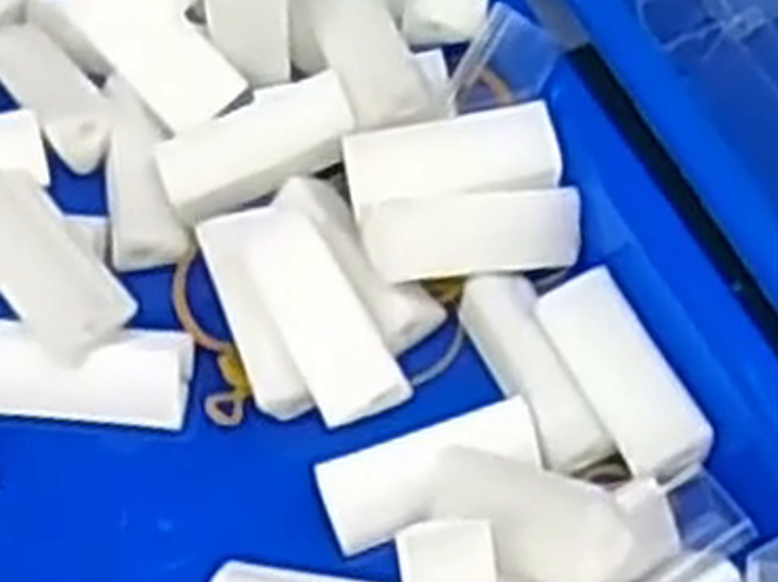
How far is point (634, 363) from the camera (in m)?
0.336
